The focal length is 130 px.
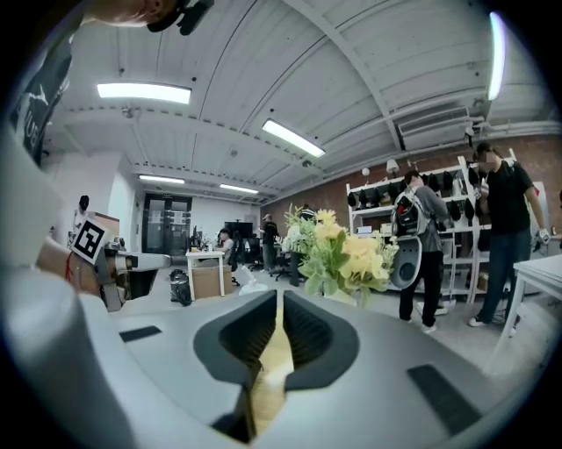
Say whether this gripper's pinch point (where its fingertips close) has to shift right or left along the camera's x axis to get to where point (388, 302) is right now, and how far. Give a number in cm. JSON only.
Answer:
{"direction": "right", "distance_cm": 173.3}

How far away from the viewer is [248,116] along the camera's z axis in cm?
180.5

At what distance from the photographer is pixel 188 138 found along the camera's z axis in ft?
6.872

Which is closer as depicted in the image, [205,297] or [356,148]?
[205,297]

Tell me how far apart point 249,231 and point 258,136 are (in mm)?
4139

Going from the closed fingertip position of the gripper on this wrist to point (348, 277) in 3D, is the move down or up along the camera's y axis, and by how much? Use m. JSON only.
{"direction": "down", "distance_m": 0.027}

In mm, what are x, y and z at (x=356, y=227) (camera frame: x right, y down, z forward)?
(1650, 37, 2741)

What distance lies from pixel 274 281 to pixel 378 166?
3753 millimetres

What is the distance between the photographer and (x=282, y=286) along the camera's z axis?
2.819 meters

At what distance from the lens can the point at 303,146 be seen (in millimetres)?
2087

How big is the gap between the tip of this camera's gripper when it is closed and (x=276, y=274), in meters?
3.879

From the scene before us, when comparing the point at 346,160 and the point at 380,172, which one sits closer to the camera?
the point at 380,172

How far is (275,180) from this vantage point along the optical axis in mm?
4469

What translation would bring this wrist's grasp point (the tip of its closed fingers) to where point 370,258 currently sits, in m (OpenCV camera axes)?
(0.140, -0.003, 0.072)

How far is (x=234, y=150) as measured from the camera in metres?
2.725

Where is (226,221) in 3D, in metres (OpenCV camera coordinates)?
(-2.426, -0.193, 5.445)

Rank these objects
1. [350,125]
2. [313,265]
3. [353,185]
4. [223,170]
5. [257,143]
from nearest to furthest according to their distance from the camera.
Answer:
[313,265], [350,125], [257,143], [353,185], [223,170]

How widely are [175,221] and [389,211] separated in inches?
267.31

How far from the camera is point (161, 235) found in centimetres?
416.5

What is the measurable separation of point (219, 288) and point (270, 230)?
6.606ft

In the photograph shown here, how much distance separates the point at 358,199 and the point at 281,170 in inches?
92.96

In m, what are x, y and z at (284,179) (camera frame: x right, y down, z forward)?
(0.059, -1.620, 4.439)

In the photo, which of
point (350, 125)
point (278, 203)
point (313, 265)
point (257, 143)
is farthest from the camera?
point (278, 203)

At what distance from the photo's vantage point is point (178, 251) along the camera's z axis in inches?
179.17

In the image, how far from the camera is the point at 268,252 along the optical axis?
366.1cm

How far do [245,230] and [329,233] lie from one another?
18.811 feet
